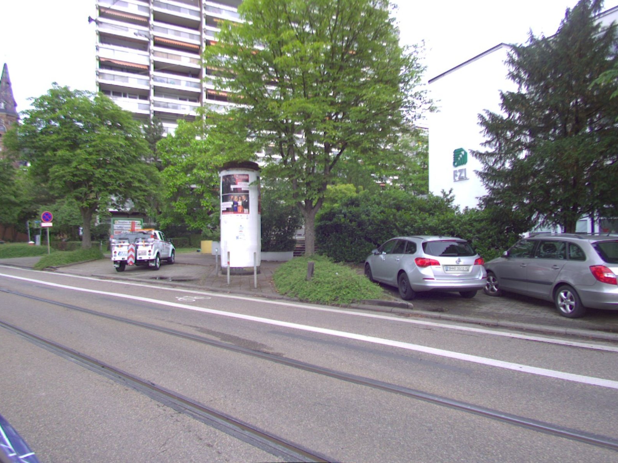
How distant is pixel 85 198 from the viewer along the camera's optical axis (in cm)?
2496

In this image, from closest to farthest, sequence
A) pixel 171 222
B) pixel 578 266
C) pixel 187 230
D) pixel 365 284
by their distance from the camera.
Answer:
pixel 578 266 → pixel 365 284 → pixel 171 222 → pixel 187 230

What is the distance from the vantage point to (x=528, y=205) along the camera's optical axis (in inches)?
494

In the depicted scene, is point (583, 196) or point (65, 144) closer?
point (583, 196)

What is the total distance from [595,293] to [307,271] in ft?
22.1

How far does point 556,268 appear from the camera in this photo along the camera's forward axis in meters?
7.44

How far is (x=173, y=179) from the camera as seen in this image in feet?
112

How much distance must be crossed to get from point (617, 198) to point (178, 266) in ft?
61.1

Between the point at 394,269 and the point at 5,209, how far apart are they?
4799cm

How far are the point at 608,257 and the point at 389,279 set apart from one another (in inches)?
184

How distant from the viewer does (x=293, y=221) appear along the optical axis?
20071mm

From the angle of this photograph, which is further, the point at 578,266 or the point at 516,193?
the point at 516,193

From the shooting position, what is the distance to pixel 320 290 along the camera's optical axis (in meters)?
9.44

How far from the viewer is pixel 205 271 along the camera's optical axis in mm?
17824

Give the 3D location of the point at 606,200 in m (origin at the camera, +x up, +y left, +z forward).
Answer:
(0.87, -8.60, 11.34)

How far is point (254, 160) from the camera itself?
16224mm

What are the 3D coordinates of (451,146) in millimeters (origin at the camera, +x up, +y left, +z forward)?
(5283, -9130, 24882)

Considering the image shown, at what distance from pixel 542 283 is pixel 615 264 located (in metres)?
1.63

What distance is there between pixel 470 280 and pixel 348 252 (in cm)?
894

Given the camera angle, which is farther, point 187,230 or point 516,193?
point 187,230

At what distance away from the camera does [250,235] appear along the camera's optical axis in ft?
47.1

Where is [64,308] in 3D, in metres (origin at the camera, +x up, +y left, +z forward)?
(-1.65, 5.39, 8.38)

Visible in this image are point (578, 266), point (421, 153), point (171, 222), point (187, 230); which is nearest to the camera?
point (578, 266)
